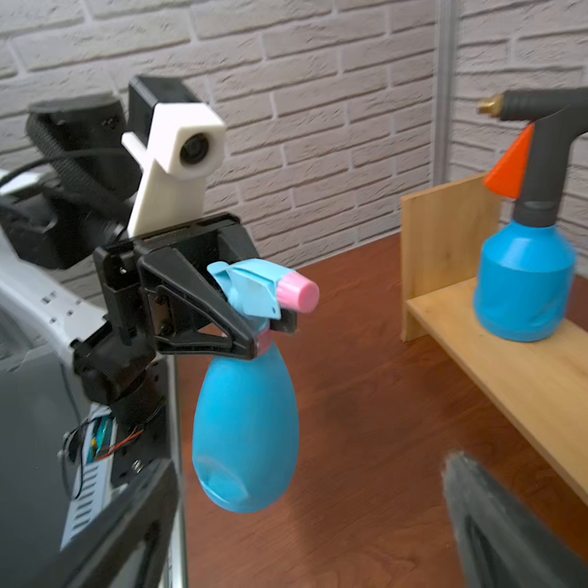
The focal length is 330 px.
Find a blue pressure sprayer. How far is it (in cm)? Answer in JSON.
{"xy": [528, 256], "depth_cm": 35.2}
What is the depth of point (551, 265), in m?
0.346
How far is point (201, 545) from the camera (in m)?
0.348
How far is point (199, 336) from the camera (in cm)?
20.8
